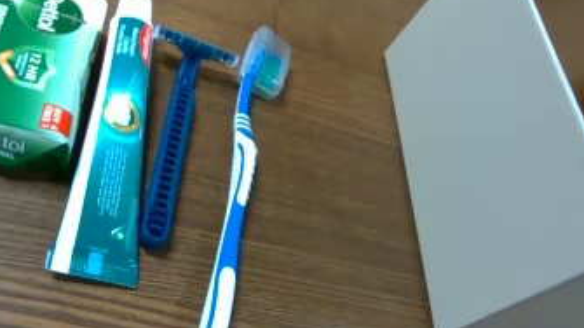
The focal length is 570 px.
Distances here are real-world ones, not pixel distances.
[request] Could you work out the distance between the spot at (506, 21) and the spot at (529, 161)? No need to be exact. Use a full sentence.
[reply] Going straight from the spot at (506, 21) to the spot at (529, 161) covers 7cm.
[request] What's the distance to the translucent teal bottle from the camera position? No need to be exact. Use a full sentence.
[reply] I can't find the translucent teal bottle in this picture.
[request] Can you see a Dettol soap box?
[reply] yes
